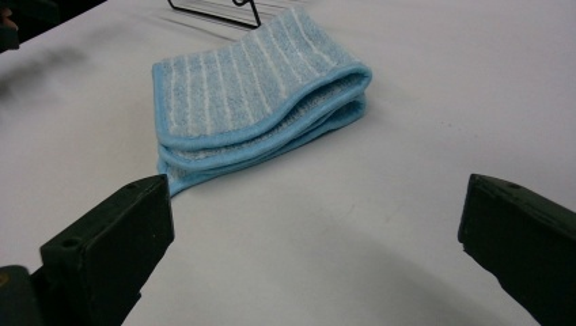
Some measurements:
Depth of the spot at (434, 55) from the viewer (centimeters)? 22.4 cm
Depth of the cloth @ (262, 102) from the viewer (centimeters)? 19.5 cm
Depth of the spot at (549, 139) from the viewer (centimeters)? 15.7 cm
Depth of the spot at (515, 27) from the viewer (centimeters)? 22.2 cm
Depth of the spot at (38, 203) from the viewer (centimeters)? 22.2 cm
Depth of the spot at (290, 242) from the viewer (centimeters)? 15.4 cm
